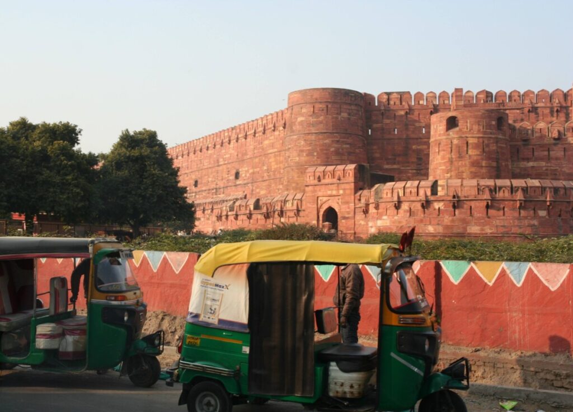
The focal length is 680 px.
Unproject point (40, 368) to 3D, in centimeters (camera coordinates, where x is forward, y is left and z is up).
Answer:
(605, 221, -145)

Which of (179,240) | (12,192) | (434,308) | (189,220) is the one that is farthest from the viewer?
(189,220)

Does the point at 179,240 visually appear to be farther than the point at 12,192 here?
No

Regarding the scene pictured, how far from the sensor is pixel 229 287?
490 cm

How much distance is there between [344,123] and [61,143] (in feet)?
44.3

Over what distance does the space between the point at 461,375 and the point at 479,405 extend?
4.88 feet

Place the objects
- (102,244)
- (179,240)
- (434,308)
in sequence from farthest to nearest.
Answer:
1. (179,240)
2. (434,308)
3. (102,244)

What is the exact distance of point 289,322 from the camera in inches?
186

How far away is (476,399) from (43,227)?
20.5 metres

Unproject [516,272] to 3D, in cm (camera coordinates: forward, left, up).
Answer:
(721, -246, -71)

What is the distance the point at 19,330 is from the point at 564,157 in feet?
99.8

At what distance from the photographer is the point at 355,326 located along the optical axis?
17.8 feet

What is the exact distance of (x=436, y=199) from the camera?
83.0ft

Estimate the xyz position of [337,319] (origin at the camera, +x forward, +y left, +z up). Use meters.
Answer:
(6.46, -0.48, -1.08)

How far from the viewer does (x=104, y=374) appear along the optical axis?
6.71 m

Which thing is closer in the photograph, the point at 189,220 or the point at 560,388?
the point at 560,388

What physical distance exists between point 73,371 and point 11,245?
4.12 feet

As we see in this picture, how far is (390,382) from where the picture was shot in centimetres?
450

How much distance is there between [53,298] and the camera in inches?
248

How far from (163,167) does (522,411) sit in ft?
92.3

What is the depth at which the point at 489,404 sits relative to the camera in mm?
5934

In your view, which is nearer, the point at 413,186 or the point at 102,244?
the point at 102,244

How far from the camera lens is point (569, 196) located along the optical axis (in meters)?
25.1
